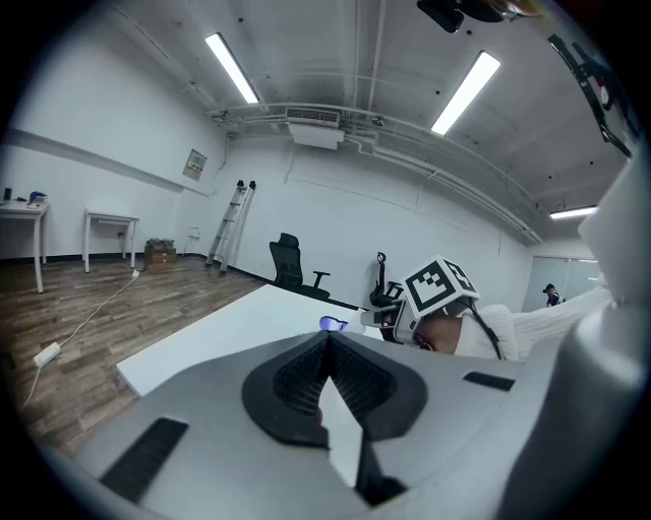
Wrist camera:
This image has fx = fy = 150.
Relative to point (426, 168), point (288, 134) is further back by 54 cm.
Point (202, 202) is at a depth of 280 cm.
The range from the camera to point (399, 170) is 258 cm.
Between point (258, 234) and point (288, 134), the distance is 219 cm.
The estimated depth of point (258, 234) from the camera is 288 cm.
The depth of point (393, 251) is 266 cm.
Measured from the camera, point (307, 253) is 281 cm away.
